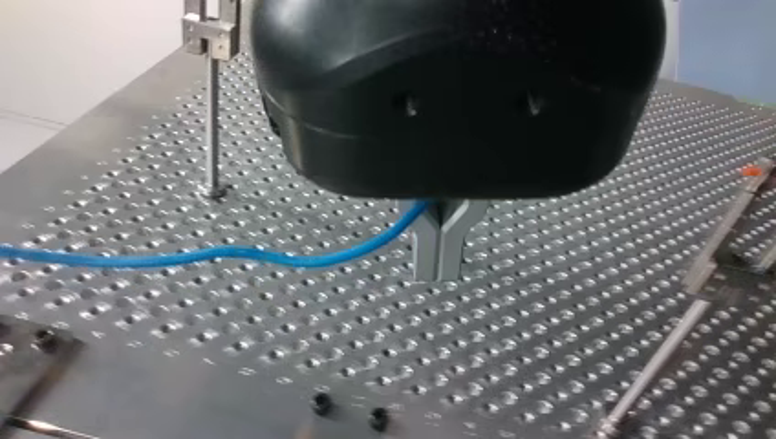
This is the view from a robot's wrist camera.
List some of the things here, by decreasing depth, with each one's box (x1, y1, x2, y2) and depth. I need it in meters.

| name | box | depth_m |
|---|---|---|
| metal rod | [205, 55, 225, 198] | 0.401 |
| metal clamp block | [183, 0, 242, 60] | 0.329 |
| black screw | [311, 391, 333, 415] | 0.286 |
| black screw | [33, 329, 59, 353] | 0.275 |
| metal rod | [600, 298, 712, 435] | 0.252 |

